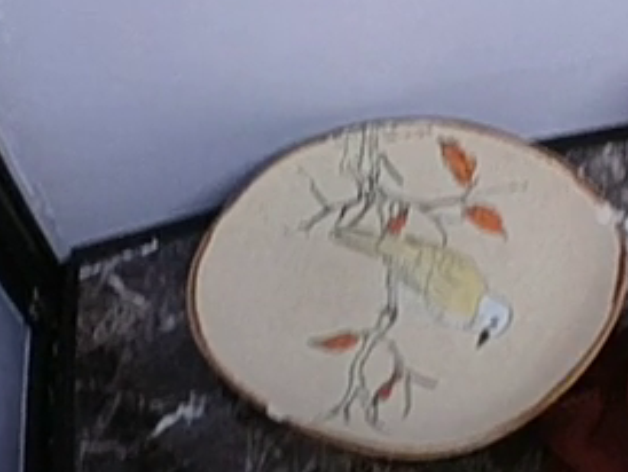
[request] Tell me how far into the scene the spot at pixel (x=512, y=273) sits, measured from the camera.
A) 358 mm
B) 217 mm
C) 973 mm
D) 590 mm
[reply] A)
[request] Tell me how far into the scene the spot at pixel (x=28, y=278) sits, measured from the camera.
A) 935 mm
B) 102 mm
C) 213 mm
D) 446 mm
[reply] D)
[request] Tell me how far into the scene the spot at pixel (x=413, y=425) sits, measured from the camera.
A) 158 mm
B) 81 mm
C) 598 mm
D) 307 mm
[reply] D)
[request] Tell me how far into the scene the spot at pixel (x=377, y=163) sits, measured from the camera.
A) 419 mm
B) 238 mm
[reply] A)
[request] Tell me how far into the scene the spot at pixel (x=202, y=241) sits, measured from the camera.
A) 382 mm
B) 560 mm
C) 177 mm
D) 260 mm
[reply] A)
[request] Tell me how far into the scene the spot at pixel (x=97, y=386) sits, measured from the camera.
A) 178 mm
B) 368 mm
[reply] B)
